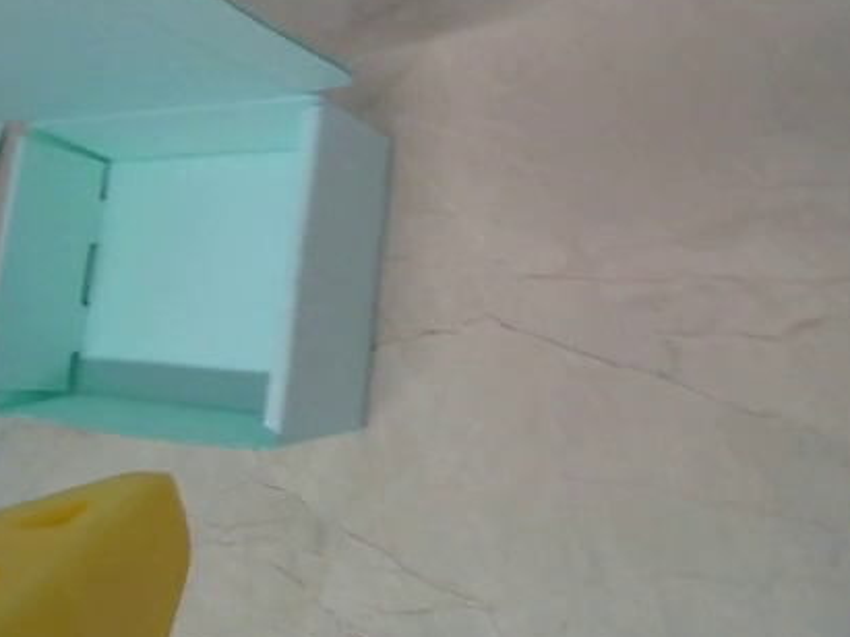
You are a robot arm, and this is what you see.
Which of the box at (168, 276) or the lid at (65, 40) is nearest the gripper's fingertips? Answer in JSON.
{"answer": "lid"}
